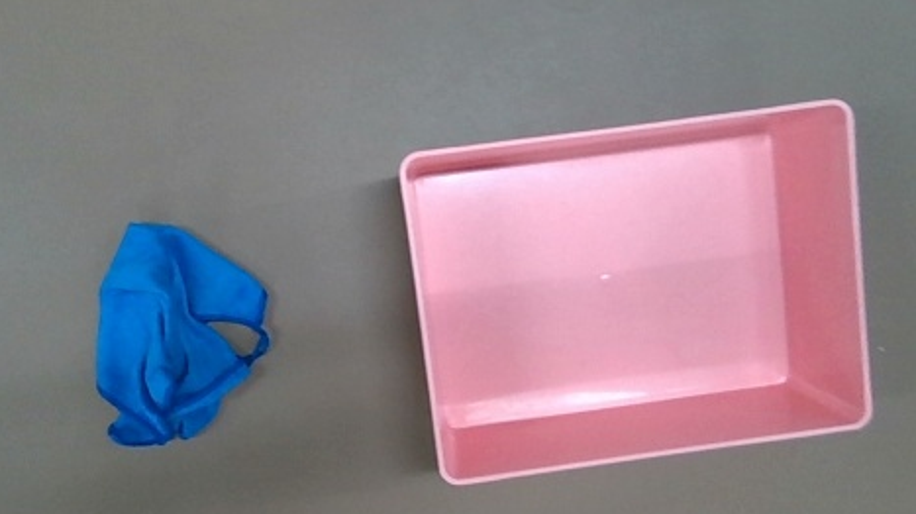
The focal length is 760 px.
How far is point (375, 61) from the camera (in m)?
0.609
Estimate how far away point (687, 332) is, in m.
0.637
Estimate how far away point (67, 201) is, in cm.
61.7
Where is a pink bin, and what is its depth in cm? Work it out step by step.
Pixel: (640, 291)
Opposite edges: (420, 320), (860, 265)
Span in pixels = √((860 - 420)² + (320 - 265)²) = 443 px
Physical span ≈ 33.4 cm
Distance = focal length × physical span / span in pixels = 760 × 33.4 / 443 = 57.3 cm
